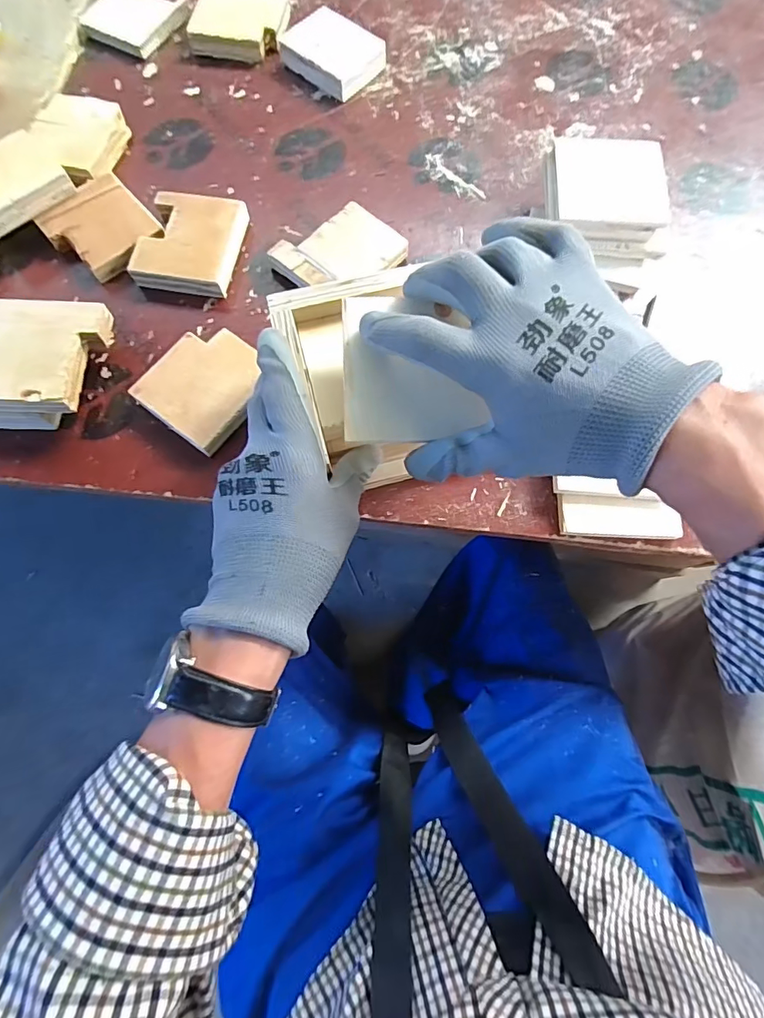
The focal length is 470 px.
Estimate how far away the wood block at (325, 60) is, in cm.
49.3
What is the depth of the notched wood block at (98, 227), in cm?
43.8
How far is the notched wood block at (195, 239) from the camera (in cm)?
42.7
